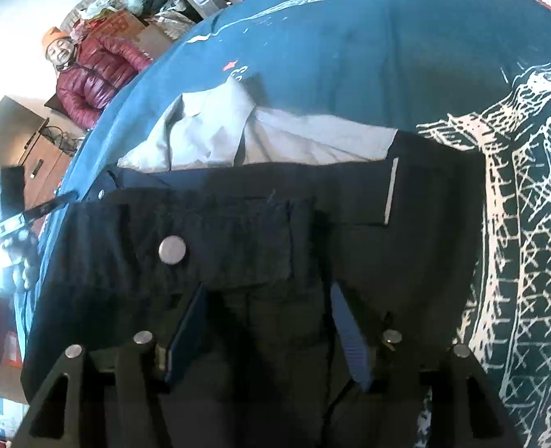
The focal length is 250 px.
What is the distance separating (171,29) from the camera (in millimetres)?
1361

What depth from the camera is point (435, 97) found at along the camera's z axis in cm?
13.4

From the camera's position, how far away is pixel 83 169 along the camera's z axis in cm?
50.1

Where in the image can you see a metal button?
[172, 249]

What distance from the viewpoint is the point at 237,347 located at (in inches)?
4.96

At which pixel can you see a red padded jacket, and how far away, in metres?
(93, 77), 0.884 metres

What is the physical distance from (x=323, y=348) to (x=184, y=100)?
1.074 ft

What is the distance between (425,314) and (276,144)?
15.5cm

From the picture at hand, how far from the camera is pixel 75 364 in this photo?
50 millimetres

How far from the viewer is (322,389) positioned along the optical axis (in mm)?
106

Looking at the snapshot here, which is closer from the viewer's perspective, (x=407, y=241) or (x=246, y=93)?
(x=407, y=241)

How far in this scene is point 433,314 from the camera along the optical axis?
9.4 cm

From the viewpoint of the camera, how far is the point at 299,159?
0.559 feet

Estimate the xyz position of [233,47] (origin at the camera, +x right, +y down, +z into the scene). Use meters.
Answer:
(-0.077, -0.340, 0.391)

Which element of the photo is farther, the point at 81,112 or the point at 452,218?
the point at 81,112

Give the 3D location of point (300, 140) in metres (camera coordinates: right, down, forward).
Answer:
(0.019, -0.062, 0.177)

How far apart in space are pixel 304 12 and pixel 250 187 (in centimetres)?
41.1

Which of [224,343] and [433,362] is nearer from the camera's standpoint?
[433,362]

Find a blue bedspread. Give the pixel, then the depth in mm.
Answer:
(351, 49), 207 mm

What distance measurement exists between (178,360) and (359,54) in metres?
0.273
